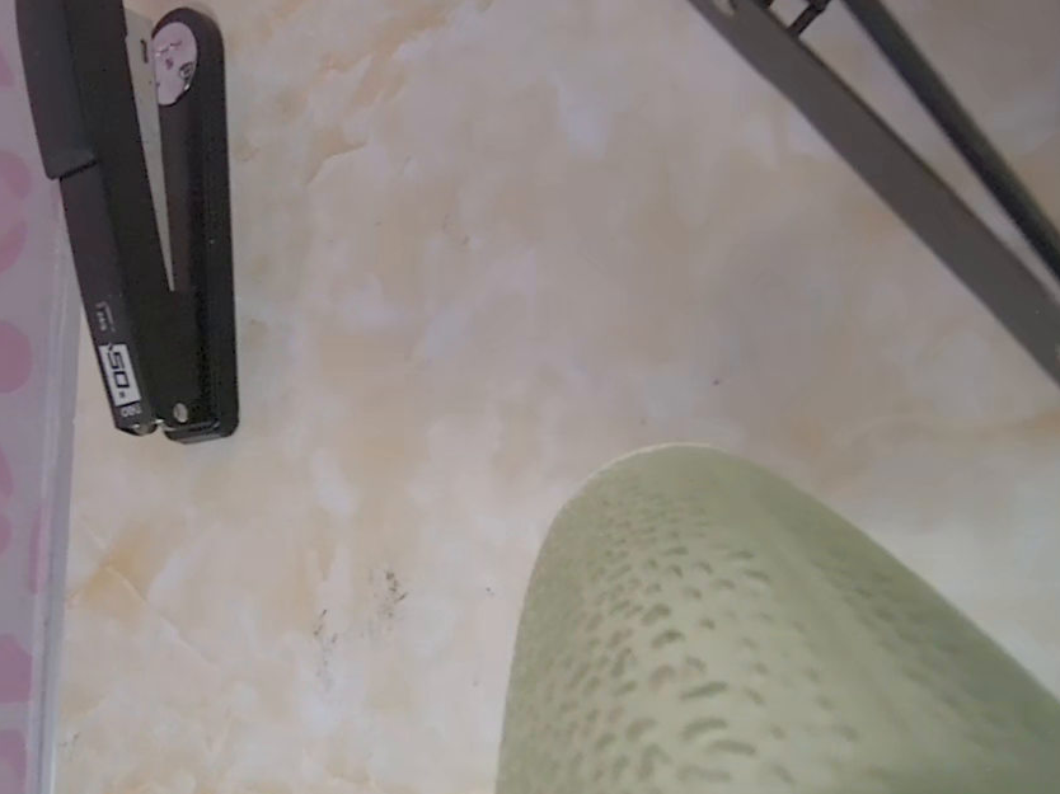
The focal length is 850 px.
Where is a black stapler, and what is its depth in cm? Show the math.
Pixel: (140, 200)
Edge pixels: (64, 208), (227, 185)
Size in the image = √((227 - 64)² + (208 - 185)²) = 165 px
Physical size ≈ 5.7 cm
Distance from the camera = focal length × physical size / size in the image = 850 × 5.7 / 165 = 29.4 cm
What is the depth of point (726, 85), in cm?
23.2
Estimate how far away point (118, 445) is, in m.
0.348
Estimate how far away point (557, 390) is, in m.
0.255
